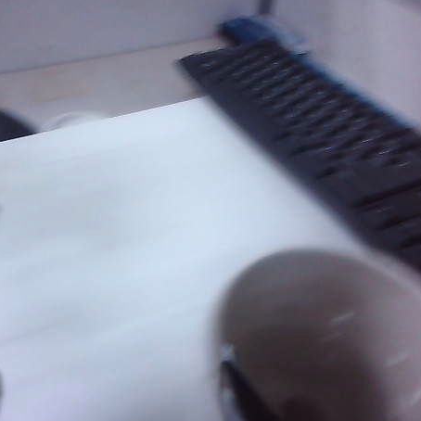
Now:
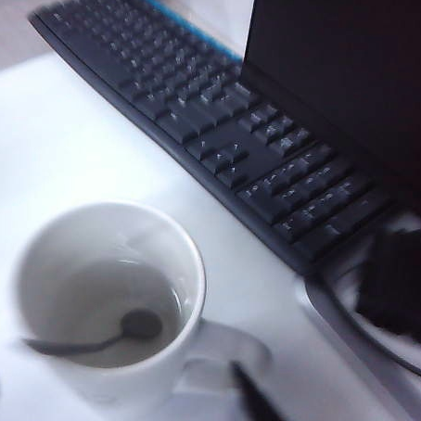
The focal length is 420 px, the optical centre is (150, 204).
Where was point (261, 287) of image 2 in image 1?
out of view
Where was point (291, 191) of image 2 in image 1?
out of view
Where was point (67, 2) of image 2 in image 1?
[215, 54]
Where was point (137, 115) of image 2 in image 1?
[296, 170]
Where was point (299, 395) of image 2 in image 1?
out of view
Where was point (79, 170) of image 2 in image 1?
[222, 219]
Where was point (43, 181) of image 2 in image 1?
[183, 224]
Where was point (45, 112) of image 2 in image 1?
[186, 155]
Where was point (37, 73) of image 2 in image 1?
[178, 117]
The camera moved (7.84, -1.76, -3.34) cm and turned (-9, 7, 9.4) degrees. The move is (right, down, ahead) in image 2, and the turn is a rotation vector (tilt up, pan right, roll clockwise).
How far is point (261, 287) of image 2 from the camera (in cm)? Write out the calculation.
Match in image 1: out of view, so can't triangulate
Estimated depth ≈ 30.9 cm
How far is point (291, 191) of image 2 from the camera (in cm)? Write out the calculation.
Match in image 1: out of view, so can't triangulate
Estimated depth ≈ 32.0 cm
